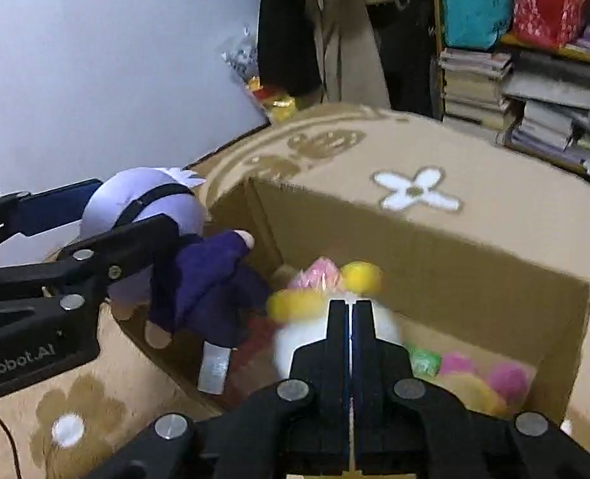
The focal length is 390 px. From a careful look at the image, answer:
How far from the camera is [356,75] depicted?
111.3 centimetres

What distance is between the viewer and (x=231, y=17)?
3.706ft

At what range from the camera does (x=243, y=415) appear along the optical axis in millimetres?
74

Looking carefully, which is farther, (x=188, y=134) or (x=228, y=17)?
(x=188, y=134)

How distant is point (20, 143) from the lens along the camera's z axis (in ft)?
3.090

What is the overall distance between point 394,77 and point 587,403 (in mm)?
1105

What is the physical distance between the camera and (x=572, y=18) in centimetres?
64.4

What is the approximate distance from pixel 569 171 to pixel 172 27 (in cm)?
127.4

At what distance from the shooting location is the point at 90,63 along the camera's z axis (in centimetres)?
96.6

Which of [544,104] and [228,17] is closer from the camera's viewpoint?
[544,104]

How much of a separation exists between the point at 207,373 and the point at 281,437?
98 mm

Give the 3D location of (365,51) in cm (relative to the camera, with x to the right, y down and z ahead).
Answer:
(19.8, -55.3, 104.2)

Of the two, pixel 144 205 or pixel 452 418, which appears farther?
pixel 144 205

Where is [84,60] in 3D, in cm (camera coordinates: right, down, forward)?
(-64.6, -50.9, 95.1)

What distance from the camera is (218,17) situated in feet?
3.640

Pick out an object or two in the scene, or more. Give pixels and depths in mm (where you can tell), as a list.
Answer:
- box (413, 248): 232 mm
- blurred white fluffy toy (301, 342)

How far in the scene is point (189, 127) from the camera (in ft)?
4.140

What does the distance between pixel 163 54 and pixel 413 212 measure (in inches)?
40.97
